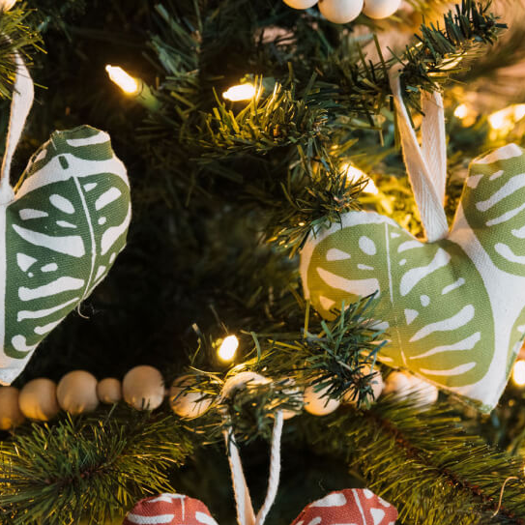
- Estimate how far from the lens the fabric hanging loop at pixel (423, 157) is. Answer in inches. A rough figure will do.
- Close to 15 inches.
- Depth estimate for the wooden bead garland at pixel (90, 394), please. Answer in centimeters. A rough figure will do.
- 42 centimeters, roughly.
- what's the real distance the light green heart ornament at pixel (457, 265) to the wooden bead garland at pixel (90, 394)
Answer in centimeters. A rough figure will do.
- 15 centimeters or so.
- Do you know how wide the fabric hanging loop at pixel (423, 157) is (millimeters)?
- I'd say 15 millimeters.
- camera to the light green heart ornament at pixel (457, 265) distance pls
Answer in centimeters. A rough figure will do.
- Roughly 39 centimeters from the viewpoint.
